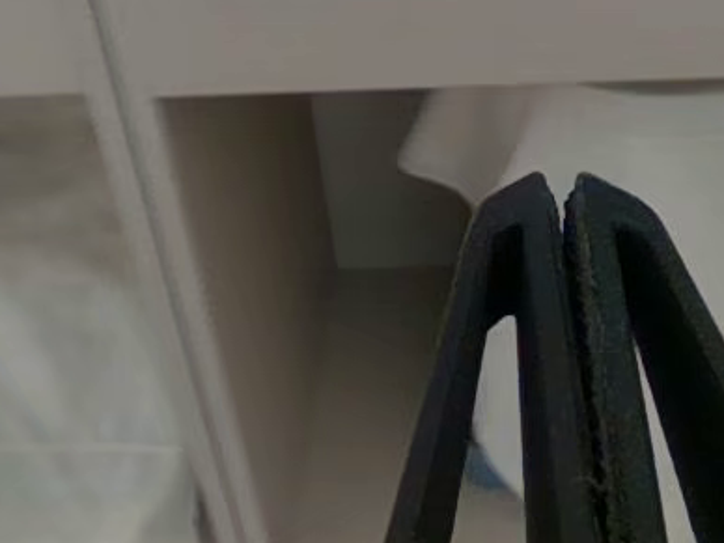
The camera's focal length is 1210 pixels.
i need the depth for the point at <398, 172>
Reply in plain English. From where the picture was taken, the point at <398, 172> is about 100.2 cm away.
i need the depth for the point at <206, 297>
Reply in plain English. From where the picture was taken, the point at <206, 297> is about 66.8 cm away.
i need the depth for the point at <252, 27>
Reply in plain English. From where the picture was taken, the point at <252, 27> is about 55.4 cm away.
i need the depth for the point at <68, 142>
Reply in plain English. From where the picture was taken, the point at <68, 142> is about 86.8 cm away.
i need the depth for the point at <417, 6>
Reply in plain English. From where the picture was taken, the point at <417, 6> is about 53.5 cm away.
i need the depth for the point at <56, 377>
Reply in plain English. From where the picture was taken, the point at <56, 377> is about 83.3 cm away.
